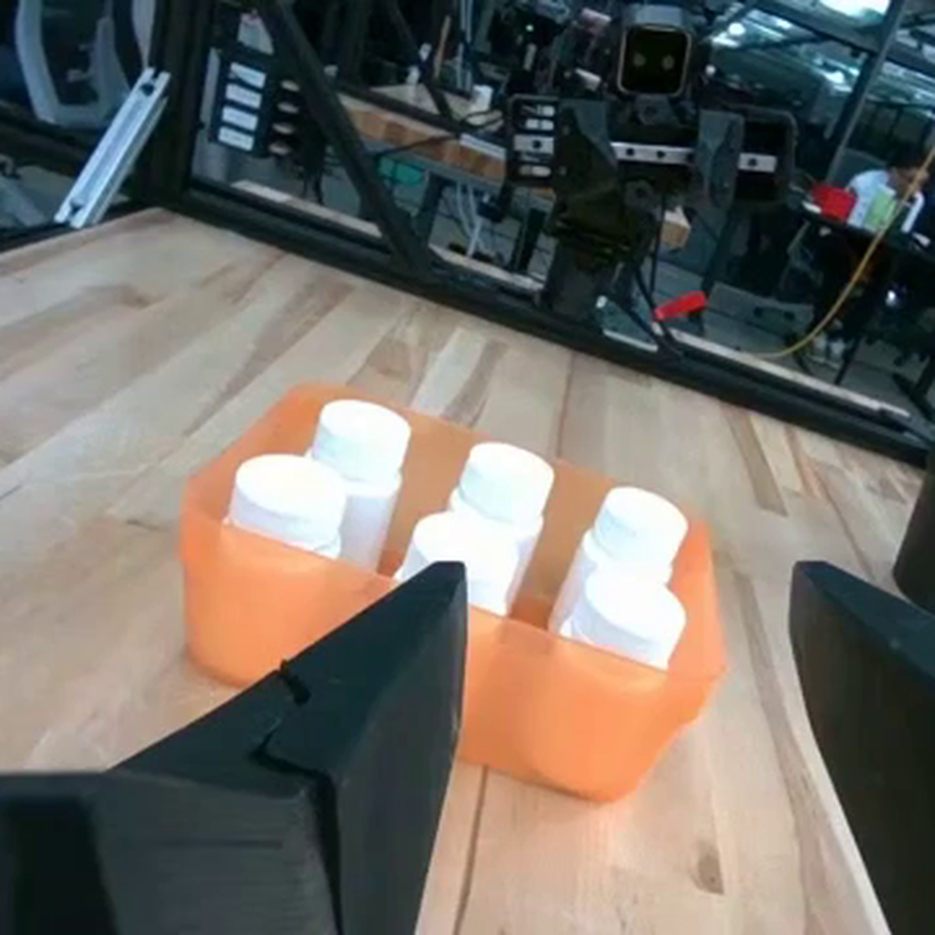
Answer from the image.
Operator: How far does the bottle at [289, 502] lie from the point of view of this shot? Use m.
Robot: About 0.260 m.
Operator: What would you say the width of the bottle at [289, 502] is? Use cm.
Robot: About 3.4 cm.
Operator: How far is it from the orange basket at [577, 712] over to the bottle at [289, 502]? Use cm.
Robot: About 11.2 cm.
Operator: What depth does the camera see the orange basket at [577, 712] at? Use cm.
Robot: About 27.1 cm.
